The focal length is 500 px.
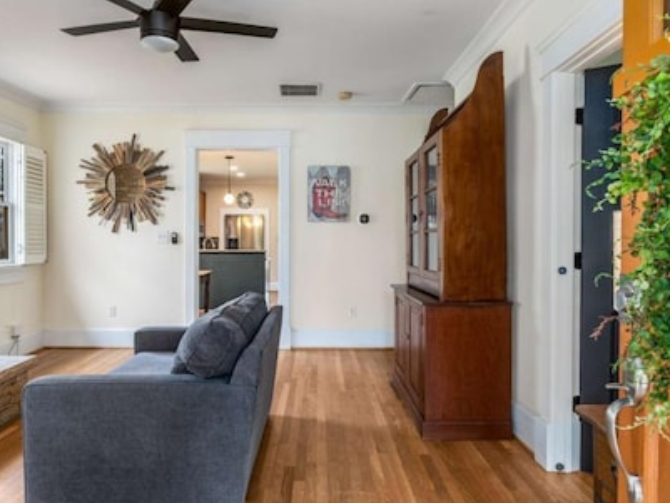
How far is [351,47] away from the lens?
3.70m

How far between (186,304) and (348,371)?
1.92 metres

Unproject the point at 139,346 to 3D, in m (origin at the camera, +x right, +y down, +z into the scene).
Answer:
(-1.30, 0.63, 3.28)

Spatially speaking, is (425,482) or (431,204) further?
(431,204)

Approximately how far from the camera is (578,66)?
2.53 metres

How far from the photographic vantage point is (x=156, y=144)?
521 cm

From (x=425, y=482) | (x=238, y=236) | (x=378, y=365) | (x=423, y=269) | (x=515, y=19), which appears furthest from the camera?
(x=238, y=236)

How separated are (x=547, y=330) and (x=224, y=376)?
1733 mm

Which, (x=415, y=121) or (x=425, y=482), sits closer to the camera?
(x=425, y=482)

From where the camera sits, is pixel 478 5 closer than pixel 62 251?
Yes

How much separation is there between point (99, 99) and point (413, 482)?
4.57 meters

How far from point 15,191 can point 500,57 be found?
14.7 ft

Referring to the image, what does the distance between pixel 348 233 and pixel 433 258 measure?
2.04 metres

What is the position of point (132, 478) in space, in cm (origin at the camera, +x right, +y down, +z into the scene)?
(-84, 94, 205)

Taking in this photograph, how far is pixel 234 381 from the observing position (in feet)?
6.74

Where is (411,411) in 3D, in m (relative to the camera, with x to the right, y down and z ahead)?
(0.51, 1.08, 3.40)

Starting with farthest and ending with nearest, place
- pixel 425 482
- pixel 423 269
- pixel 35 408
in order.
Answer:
pixel 423 269 > pixel 425 482 > pixel 35 408

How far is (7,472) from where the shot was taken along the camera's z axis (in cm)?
257

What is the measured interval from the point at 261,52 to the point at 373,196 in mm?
2113

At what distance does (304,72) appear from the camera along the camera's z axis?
4.24m

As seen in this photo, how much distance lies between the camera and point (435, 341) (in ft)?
10.1

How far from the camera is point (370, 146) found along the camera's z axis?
17.6 ft

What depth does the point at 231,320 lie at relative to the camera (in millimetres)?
2215
